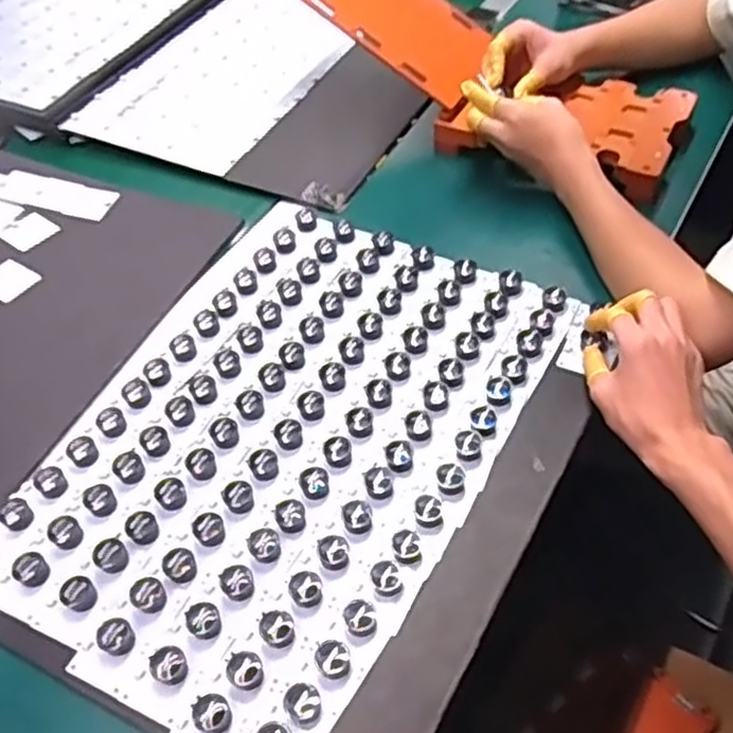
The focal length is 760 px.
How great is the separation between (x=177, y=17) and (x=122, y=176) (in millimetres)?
298

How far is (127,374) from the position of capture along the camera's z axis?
649 millimetres

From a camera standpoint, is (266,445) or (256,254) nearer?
(266,445)

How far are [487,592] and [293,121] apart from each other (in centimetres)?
61.4

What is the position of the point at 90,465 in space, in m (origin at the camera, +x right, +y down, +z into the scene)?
(-0.217, 0.079, 0.599)

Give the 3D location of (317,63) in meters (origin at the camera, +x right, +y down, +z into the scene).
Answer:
(-0.059, -0.369, 0.977)

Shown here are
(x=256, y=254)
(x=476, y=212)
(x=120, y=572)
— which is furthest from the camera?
(x=476, y=212)

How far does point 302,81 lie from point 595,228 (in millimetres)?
430

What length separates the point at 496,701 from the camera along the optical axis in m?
0.90

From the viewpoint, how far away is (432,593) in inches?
20.22

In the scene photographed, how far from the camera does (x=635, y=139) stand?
2.634 ft

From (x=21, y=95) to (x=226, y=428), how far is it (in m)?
0.54

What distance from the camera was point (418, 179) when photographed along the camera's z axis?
2.823 feet

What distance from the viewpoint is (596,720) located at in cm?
89.2

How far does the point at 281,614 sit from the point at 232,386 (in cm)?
21.9

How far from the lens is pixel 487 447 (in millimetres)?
584

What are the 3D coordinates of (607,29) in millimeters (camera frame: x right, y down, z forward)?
(276, -382, 900)

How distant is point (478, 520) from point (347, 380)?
0.552 feet

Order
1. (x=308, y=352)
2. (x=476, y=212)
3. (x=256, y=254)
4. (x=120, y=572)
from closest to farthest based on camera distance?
(x=120, y=572)
(x=308, y=352)
(x=256, y=254)
(x=476, y=212)

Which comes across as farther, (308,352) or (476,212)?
(476,212)

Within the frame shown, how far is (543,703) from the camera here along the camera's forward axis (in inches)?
35.49

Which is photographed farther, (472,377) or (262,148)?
(262,148)

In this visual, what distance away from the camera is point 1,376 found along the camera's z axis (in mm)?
694
